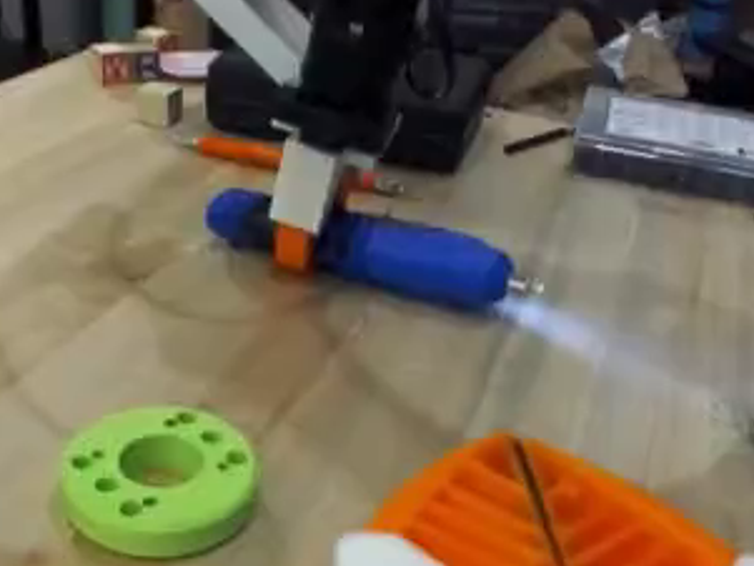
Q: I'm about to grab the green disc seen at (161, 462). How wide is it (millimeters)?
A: 85 millimeters
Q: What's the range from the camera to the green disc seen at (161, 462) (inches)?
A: 16.8 inches
